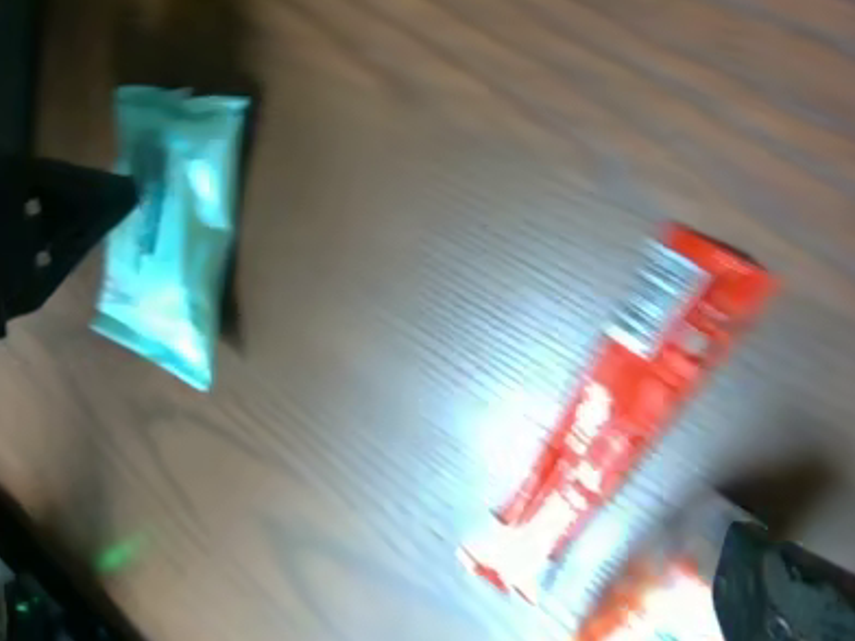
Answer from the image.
Query: For a vector drawn from the red snack packet at x=701, y=295 to the package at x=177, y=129 in image coordinates, does its horizontal component point left or right?
Result: left
Query: Scanning this photo from bottom to top, which of the package or the red snack packet at x=701, y=295 do you reach last?
Result: the package
Query: If each object's y is its pixel distance from the top edge of the image, which is nearer zero, the package or the red snack packet at x=701, y=295?
Result: the package
Query: Seen from the camera, in which direction would pushing the package sideways never bring it nearer to the red snack packet at x=701, y=295: left or right?
Result: left
Query: To focus on the package instead of the red snack packet at x=701, y=295, should a photographer set the lens nearer or farther?
Result: farther
